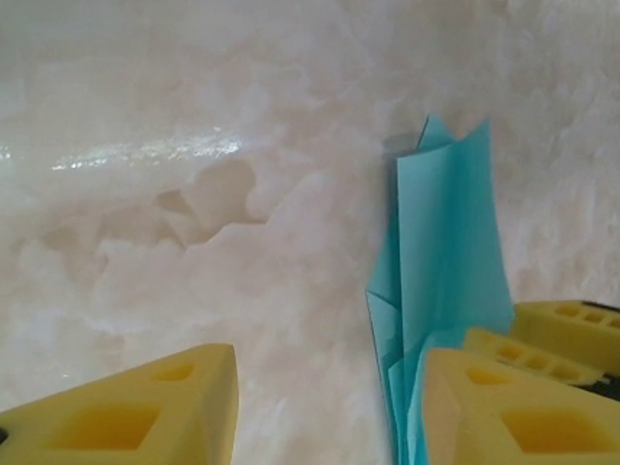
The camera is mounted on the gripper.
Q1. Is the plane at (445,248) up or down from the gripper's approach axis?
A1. Down

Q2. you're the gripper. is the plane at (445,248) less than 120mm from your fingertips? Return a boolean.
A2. False

